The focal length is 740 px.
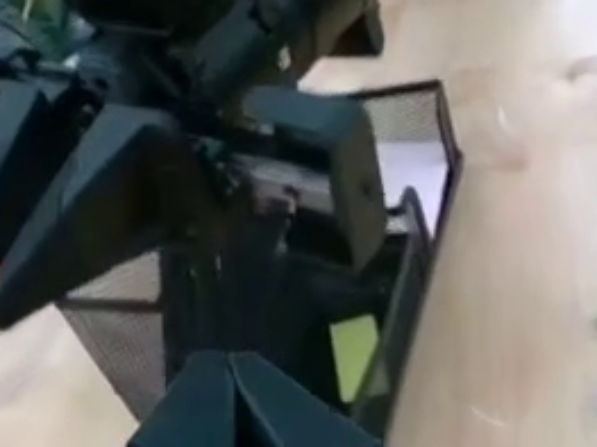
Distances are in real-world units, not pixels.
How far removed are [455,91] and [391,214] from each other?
17.1 centimetres

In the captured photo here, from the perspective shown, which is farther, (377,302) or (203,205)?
(377,302)

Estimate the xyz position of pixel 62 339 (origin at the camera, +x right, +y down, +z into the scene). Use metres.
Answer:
(-0.136, 0.067, 0.406)

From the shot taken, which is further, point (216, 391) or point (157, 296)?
point (157, 296)

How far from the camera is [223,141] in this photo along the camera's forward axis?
8.98 inches

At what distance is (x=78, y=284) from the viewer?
0.208m

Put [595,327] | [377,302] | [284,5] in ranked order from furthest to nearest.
[377,302] > [595,327] > [284,5]

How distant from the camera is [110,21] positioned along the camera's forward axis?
0.239 meters

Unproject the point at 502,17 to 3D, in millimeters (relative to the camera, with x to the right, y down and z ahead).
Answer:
(132, -137, 530)

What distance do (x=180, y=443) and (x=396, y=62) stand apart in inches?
18.92

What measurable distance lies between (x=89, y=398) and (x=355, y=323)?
14.0 cm

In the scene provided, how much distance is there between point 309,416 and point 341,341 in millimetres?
253

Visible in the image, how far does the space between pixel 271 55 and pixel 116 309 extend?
10.4cm

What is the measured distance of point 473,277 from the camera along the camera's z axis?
35.0 cm

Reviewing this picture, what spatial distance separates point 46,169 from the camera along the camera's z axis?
0.257 m

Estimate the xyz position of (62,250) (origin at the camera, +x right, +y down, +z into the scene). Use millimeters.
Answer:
(-67, 8, 202)

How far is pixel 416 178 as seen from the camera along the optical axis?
393 mm

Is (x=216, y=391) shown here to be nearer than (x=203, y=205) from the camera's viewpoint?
Yes

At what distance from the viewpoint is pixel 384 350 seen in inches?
12.11

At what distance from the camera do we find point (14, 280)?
19.9 centimetres

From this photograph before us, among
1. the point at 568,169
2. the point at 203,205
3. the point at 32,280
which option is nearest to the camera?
the point at 32,280

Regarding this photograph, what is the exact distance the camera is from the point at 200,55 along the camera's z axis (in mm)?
234

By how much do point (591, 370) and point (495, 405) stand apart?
0.119 ft
